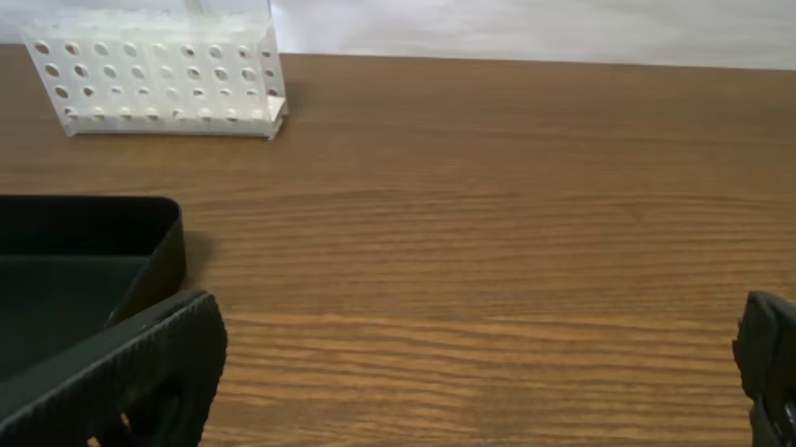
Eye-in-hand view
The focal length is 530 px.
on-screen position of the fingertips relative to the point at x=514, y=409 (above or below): Above
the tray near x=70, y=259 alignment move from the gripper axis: Left 0.260 m and down 0.139 m
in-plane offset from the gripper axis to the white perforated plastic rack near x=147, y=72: Left 0.276 m and down 0.067 m
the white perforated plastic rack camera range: 0.430 m
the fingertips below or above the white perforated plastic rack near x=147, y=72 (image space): Below
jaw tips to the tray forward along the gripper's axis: 0.185 m
